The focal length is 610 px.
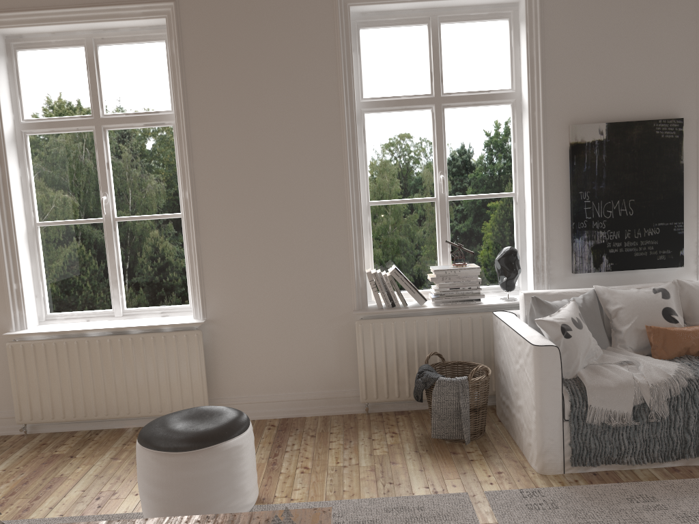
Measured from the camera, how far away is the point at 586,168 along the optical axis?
368 centimetres

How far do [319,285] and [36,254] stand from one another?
1866 millimetres

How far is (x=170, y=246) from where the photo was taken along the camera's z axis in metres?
3.97

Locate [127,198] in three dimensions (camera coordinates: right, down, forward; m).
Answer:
(-1.44, -0.41, 3.94)

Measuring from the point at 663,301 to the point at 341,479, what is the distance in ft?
6.45

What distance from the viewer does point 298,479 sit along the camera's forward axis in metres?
3.00

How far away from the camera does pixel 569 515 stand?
2526mm

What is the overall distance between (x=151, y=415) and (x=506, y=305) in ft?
7.63

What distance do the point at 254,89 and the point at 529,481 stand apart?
8.68 feet

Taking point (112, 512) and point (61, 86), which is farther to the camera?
point (61, 86)

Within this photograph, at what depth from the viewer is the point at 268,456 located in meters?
3.30

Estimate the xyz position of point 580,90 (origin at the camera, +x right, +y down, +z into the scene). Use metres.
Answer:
(1.40, -1.04, 3.67)

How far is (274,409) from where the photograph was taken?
3875 mm

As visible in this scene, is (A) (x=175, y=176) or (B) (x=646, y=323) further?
(A) (x=175, y=176)

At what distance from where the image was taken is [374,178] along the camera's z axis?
393cm

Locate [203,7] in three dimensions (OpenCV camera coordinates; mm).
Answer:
(-869, -1520, 3610)

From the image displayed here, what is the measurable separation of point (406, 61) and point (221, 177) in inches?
54.4

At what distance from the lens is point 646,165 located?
368cm

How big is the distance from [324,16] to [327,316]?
1.82m

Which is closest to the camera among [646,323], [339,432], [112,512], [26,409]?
[112,512]

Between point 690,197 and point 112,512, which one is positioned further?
point 690,197

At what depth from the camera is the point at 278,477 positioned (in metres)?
3.04

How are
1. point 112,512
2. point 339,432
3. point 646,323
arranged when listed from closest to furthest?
point 112,512, point 646,323, point 339,432
